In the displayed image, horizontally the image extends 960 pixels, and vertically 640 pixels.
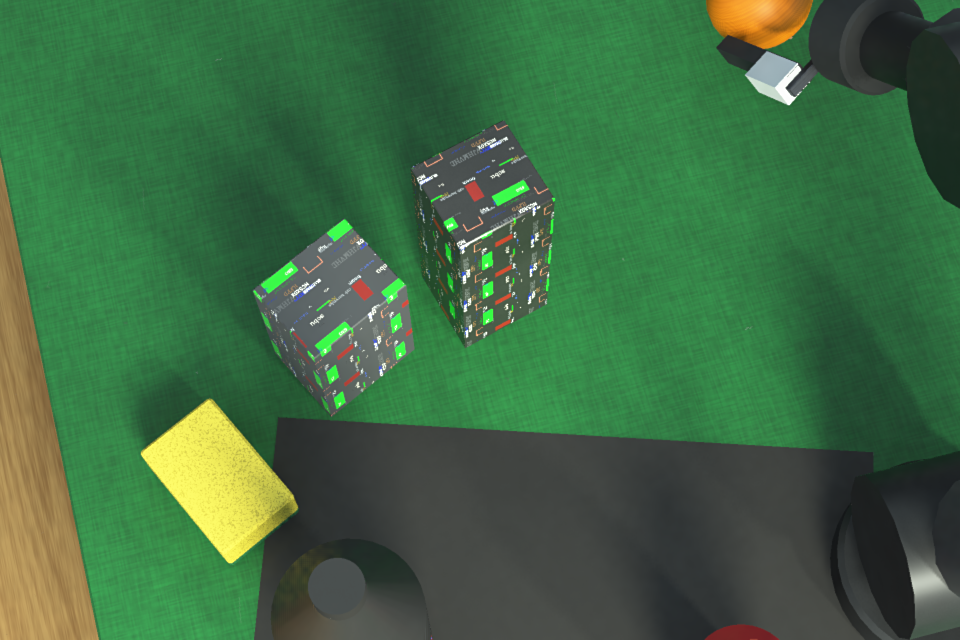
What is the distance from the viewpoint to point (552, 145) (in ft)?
4.40

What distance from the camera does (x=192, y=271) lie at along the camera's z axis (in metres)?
1.31

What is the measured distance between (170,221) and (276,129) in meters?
0.11

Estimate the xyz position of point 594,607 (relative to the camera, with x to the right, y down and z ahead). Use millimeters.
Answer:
(80, 201, 1214)

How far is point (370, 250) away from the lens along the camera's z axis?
1.17m

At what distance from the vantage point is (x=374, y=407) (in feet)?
4.16

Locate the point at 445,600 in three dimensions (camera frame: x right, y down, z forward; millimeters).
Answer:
(-24, 197, 1217)

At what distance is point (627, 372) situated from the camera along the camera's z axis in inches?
50.20

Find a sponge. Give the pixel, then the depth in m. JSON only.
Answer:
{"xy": [220, 481], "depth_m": 1.207}

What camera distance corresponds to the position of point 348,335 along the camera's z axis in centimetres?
115.7

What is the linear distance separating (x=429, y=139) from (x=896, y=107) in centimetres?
36.4

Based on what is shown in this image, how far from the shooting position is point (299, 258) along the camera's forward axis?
116.9cm

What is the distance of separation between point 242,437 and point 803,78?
18.28 inches

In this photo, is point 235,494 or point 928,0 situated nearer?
point 235,494

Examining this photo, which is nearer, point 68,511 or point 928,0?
point 928,0

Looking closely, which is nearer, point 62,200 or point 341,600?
point 341,600

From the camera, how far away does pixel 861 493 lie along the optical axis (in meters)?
1.13

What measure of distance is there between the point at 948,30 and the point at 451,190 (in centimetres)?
32.2

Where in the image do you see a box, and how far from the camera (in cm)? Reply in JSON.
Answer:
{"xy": [337, 316], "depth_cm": 115.4}
